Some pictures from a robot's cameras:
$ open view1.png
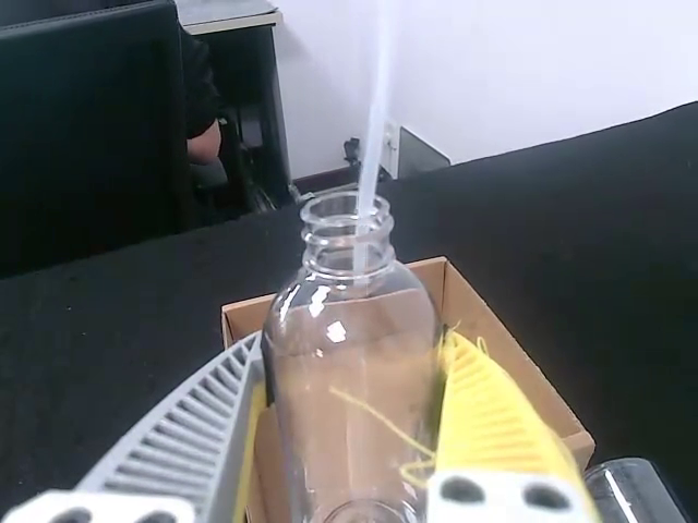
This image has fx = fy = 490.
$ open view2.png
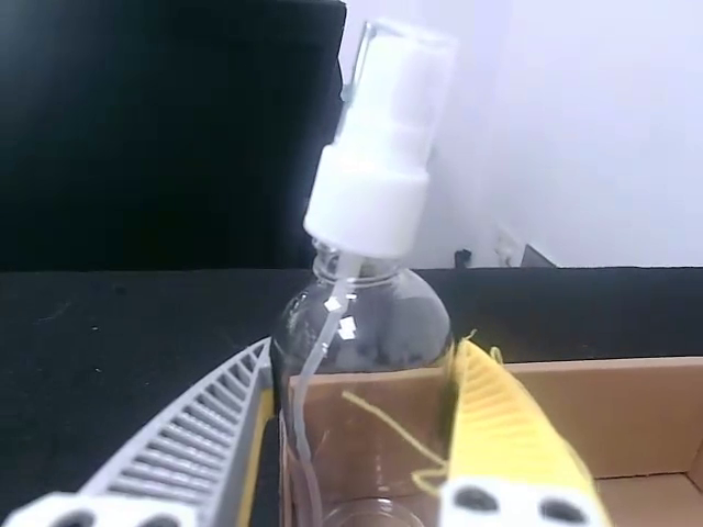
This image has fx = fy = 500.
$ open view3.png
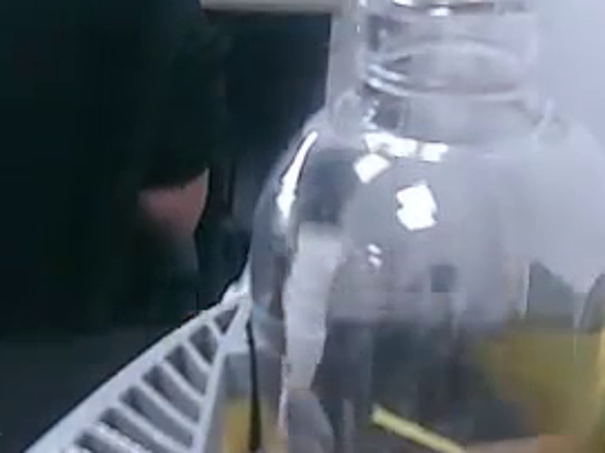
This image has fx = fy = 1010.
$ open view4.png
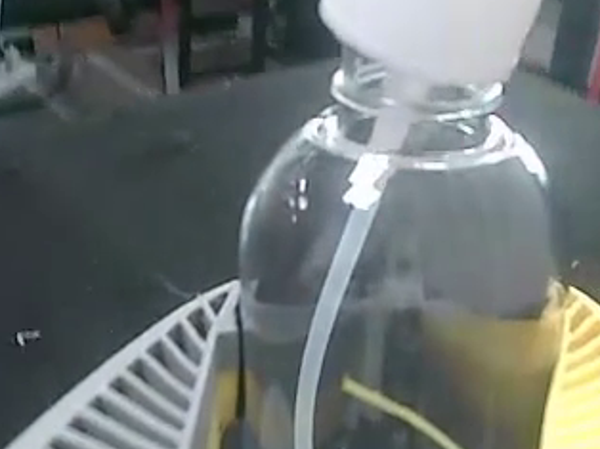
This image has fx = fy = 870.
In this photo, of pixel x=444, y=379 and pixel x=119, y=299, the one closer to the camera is pixel x=444, y=379.
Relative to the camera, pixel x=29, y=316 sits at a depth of 27.2 centimeters.
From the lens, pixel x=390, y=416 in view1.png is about 10.7 centimeters away.
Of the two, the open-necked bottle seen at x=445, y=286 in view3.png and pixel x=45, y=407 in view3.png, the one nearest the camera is the open-necked bottle seen at x=445, y=286 in view3.png.
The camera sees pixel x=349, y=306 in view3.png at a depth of 10.8 centimeters.
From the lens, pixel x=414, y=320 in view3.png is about 10.6 centimeters away.
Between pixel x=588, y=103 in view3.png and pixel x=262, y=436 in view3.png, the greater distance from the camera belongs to pixel x=588, y=103 in view3.png.
